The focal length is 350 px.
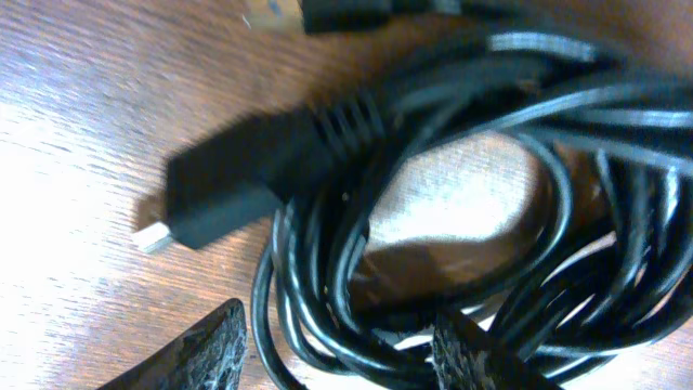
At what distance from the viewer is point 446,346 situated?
3.39 inches

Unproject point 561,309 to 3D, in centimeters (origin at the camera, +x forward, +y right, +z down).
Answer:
(11.4, 7.0, 3.7)

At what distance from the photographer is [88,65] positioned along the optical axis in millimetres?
90

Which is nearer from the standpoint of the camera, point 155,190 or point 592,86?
point 592,86

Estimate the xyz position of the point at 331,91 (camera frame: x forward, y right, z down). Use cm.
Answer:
(9.6, -0.4, -2.9)

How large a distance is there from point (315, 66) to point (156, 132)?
48 millimetres

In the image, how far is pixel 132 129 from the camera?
3.83 inches

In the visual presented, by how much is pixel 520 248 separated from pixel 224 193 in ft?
0.326

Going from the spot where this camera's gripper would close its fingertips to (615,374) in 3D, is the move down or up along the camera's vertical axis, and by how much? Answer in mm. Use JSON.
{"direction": "down", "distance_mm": 45}

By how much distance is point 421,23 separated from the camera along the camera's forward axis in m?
0.090

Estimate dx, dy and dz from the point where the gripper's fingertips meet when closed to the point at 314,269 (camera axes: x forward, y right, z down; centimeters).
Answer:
(0.6, -0.9, -1.3)

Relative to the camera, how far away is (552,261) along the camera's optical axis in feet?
0.384

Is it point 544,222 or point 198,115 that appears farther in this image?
point 544,222

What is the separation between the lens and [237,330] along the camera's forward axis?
0.084 metres

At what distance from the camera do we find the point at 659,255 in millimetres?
107

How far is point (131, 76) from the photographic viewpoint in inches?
3.60

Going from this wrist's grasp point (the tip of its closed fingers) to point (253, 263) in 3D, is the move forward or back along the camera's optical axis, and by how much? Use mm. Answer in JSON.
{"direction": "forward", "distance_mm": 24}

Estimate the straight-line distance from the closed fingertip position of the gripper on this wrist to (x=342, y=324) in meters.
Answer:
0.015

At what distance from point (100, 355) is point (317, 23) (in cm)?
14.3

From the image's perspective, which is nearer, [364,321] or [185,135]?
[185,135]

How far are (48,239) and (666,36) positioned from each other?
0.191 m

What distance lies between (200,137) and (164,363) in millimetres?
61

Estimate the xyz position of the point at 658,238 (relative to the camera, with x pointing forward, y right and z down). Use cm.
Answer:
(10.6, 9.4, 1.3)

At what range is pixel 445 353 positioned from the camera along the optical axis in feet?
0.286
